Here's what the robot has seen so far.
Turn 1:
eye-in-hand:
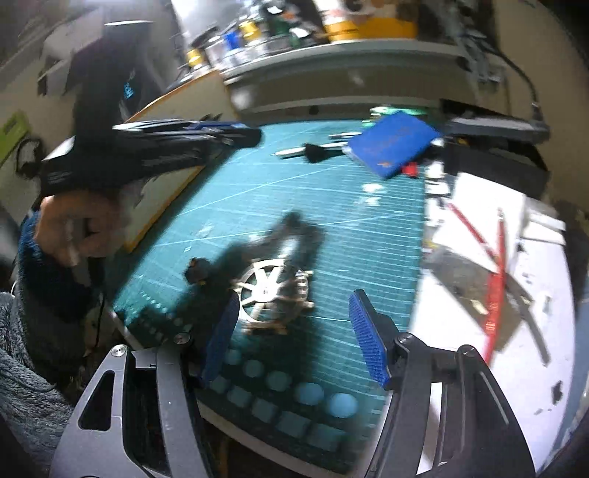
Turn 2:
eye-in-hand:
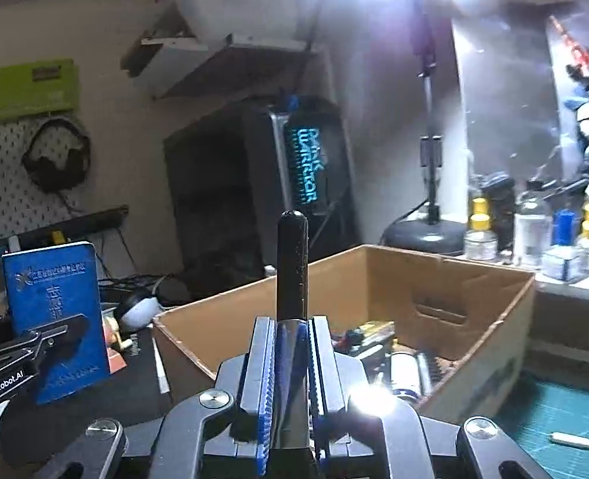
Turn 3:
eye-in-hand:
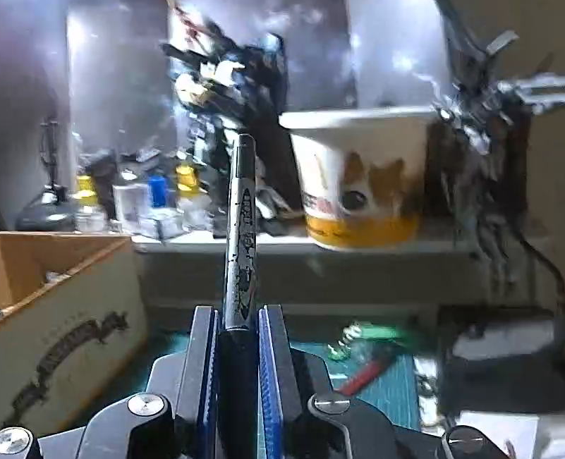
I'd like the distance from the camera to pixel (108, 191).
approx. 22.9 inches
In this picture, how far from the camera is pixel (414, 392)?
approx. 17.2 inches
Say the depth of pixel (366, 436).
approx. 2.7 inches
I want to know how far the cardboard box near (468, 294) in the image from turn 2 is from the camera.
approx. 16.8 inches
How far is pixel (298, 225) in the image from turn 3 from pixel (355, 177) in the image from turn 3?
approx. 5.3 inches
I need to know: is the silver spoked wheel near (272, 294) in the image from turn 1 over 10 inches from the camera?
no
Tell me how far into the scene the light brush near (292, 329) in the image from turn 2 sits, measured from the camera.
approx. 4.8 inches
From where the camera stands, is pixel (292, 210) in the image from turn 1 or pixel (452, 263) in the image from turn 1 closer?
pixel (452, 263) in the image from turn 1
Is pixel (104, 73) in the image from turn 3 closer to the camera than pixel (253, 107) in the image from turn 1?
no
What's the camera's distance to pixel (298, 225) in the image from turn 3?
approx. 21.4 inches
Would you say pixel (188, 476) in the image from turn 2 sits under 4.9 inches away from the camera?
yes
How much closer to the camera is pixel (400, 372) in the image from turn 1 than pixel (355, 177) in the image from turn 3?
14.5 inches
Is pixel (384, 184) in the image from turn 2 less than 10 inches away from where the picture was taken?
no
